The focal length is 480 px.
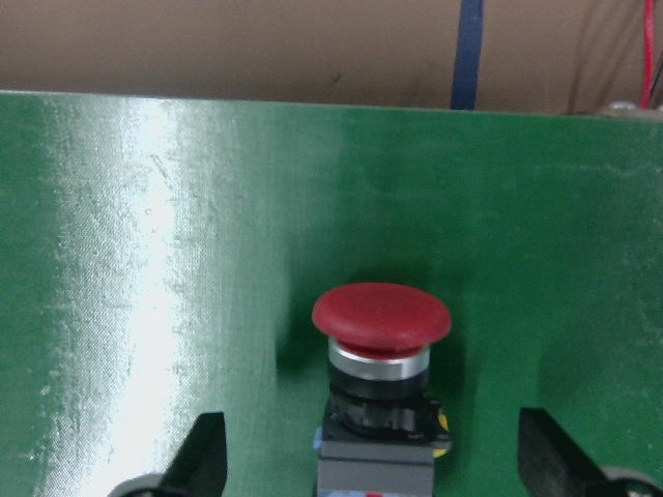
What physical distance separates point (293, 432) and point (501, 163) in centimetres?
11.4

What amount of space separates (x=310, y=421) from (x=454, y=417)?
1.94 inches

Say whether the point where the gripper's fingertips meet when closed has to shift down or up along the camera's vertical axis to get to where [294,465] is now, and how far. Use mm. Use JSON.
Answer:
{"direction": "down", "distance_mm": 20}

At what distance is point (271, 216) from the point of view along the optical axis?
0.510 ft

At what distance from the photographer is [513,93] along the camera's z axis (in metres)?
0.206

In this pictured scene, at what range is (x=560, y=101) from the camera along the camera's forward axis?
0.205 m

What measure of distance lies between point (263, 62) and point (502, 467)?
0.187 metres

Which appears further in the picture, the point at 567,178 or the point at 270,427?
the point at 270,427

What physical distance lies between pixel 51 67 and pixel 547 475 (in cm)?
25.3

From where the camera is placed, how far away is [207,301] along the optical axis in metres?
0.163

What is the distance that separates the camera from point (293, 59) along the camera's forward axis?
21.2 centimetres

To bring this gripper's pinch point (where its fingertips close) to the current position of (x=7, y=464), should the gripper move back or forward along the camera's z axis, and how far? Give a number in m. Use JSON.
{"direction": "forward", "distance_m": 0.022}

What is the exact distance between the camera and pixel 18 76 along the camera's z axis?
0.223 meters

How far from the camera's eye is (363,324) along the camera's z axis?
0.442ft

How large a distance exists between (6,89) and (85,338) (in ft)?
0.450

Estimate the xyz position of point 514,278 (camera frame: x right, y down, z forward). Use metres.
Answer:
(0.057, 0.009, 0.153)

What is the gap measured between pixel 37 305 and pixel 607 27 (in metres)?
0.246

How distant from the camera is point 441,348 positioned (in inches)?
6.28

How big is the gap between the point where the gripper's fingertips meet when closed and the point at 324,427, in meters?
0.023

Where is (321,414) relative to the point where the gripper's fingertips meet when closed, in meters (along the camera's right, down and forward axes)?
(-0.016, 0.000, 0.007)

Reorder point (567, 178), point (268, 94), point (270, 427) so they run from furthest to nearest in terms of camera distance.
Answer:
point (268, 94) > point (270, 427) > point (567, 178)

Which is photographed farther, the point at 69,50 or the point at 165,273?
the point at 69,50

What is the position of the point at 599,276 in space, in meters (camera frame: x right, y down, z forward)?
(0.083, 0.009, 0.151)

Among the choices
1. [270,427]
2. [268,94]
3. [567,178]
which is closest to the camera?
[567,178]

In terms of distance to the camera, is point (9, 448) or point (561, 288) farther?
point (9, 448)

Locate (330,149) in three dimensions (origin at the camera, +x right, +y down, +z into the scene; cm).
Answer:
(-0.1, -3.1, 15.0)

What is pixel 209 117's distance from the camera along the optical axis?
0.150 m
